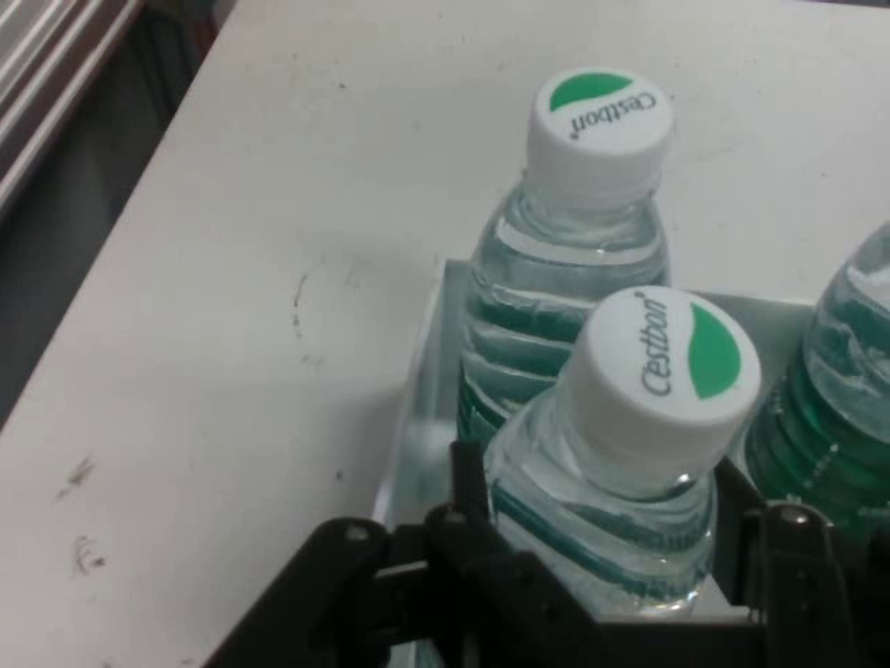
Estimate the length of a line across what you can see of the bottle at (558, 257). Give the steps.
Actual size ≈ 5.3 cm
Edge pixels: (478, 245), (668, 274)
Size in pixels = √((668 - 478)² + (274 - 245)²) = 192 px
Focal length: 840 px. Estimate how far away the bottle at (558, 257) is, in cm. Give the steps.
Depth = focal length · actual size / size in pixels = 840 · 5.3 / 192 = 23.2 cm
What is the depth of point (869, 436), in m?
0.251
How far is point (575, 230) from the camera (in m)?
0.209
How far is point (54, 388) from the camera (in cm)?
37.0
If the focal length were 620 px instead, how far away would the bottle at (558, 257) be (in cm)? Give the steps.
Depth = focal length · actual size / size in pixels = 620 · 5.3 / 192 = 17.1 cm
